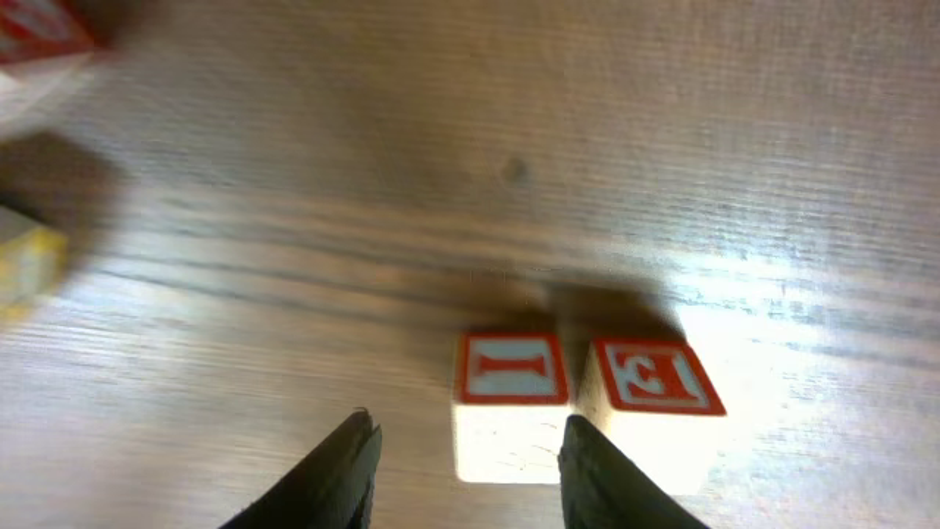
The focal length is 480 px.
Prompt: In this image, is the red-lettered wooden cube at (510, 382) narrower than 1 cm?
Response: No

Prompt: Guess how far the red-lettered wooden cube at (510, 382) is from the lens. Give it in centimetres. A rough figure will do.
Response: 13 cm

